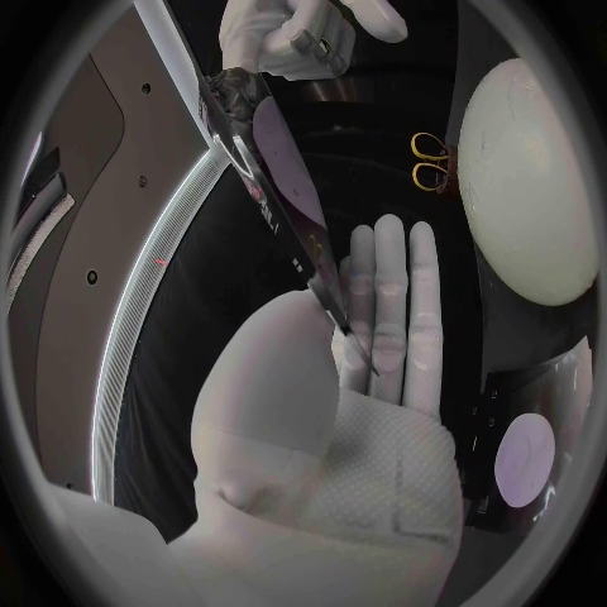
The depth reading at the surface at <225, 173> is 126.1 centimeters.
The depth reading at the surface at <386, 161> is 78.6 centimeters.
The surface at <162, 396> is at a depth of 75.5 centimeters.
